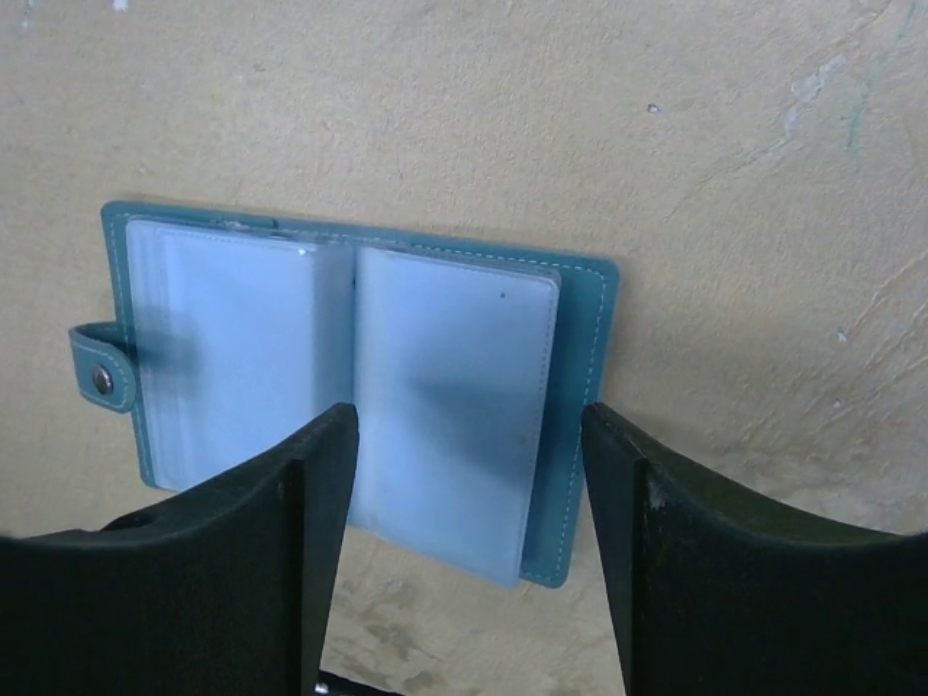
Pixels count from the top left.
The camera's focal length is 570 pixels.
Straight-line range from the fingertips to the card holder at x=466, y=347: 20 mm.
